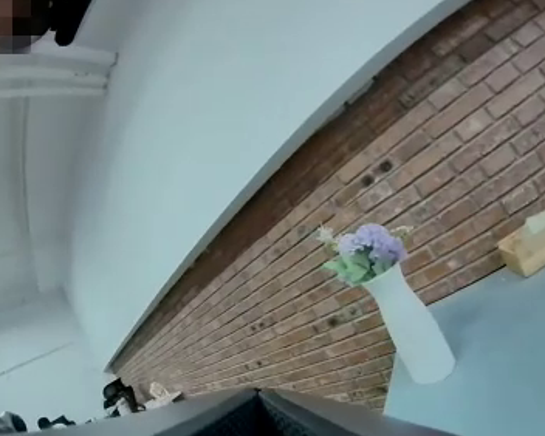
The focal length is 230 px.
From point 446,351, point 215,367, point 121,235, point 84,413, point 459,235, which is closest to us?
point 446,351

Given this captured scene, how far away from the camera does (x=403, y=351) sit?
36.8 centimetres

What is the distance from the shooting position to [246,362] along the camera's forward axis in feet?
3.592

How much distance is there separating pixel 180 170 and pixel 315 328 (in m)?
0.888

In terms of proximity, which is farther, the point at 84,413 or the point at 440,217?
the point at 84,413

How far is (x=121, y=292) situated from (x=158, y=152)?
118.3cm

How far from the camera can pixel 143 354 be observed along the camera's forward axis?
1.846 m

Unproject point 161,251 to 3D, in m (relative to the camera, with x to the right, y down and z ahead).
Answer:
(-0.588, 0.160, 1.159)

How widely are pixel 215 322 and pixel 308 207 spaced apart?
0.830 meters

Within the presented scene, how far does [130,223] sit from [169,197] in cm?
45.9

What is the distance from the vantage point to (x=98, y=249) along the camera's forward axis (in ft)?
5.503

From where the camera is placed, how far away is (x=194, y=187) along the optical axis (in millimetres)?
966

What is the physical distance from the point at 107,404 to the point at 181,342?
1621 millimetres

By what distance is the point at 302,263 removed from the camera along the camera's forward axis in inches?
34.95

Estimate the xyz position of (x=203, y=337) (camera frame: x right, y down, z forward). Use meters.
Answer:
(-0.427, 0.726, 1.269)

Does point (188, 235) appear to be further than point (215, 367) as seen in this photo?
No

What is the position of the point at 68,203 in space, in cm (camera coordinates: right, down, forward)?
(-214.0, -26.5, 204.1)

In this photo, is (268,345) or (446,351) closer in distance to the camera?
(446,351)

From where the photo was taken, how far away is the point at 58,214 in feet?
6.993

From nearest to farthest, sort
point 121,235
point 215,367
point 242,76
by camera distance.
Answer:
point 242,76, point 215,367, point 121,235

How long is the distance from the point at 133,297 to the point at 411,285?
1663 mm

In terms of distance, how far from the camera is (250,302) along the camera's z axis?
3.430 ft

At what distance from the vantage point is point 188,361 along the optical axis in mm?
1407
